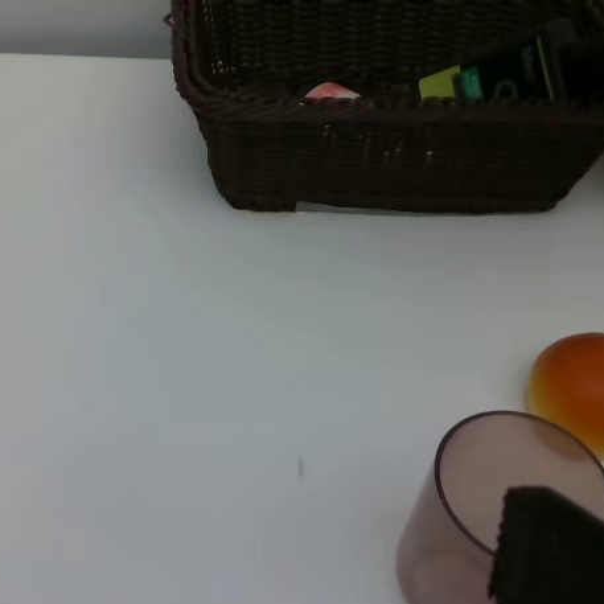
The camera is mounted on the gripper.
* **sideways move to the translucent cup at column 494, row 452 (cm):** right: 11.3
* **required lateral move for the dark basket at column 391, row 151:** right
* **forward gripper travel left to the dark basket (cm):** 39.4
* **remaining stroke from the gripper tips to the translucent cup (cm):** 18.6
